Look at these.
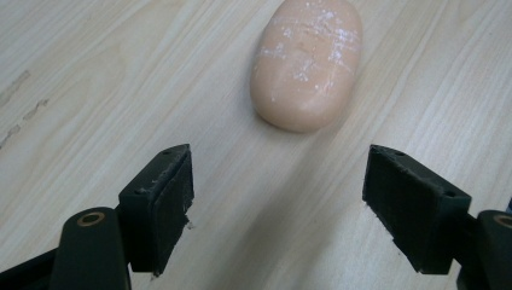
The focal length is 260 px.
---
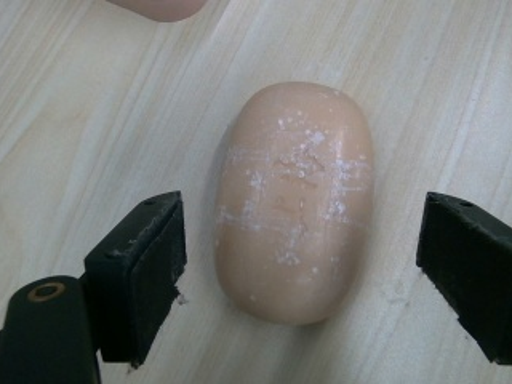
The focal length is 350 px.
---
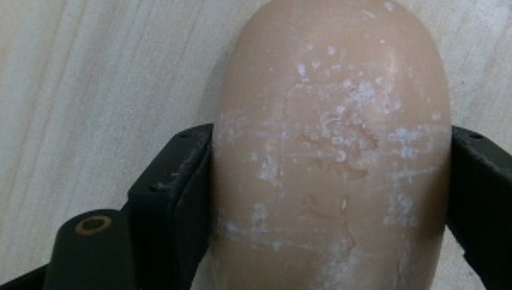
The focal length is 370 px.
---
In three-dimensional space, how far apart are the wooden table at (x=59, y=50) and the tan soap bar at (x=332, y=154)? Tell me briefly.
roughly 3.4 inches
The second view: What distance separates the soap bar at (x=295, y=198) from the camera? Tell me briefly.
Roughly 4.7 inches.
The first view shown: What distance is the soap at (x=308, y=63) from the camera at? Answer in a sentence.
I'd estimate 5.5 inches.
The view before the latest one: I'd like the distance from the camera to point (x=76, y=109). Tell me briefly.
Looks like 6.3 inches.
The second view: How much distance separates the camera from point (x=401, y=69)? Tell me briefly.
6.0 inches, roughly.
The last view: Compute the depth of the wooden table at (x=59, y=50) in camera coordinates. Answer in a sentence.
It's roughly 4.4 inches from the lens.
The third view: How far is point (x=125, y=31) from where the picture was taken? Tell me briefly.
About 4.3 inches from the camera.
